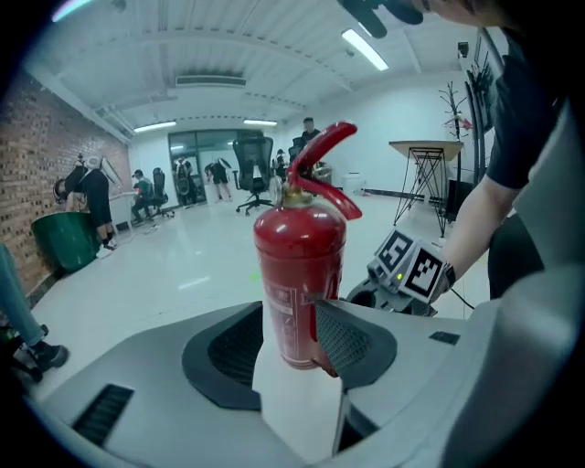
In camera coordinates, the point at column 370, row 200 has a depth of 7.5 feet.
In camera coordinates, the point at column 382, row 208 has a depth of 5.7 feet.
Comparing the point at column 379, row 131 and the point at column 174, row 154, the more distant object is the point at column 174, row 154.
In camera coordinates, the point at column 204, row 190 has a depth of 14.1 feet.
